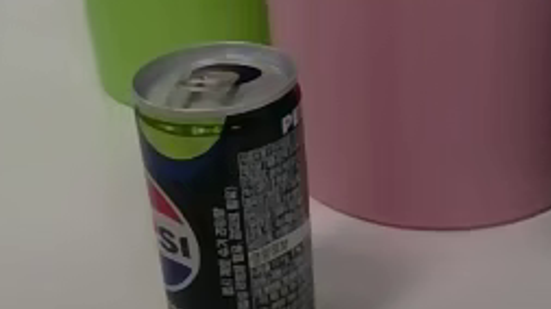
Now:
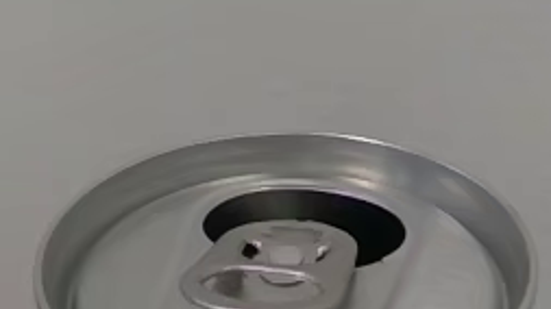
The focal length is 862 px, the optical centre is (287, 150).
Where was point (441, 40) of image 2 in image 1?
out of view
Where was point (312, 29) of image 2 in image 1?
out of view
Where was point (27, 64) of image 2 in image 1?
out of view
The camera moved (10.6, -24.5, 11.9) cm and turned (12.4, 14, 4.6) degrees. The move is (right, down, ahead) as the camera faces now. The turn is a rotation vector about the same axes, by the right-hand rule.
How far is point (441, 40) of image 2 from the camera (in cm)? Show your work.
In image 1: out of view, so can't triangulate
Depth ≈ 19.9 cm
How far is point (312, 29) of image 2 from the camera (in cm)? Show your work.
In image 1: out of view, so can't triangulate
Depth ≈ 21.4 cm
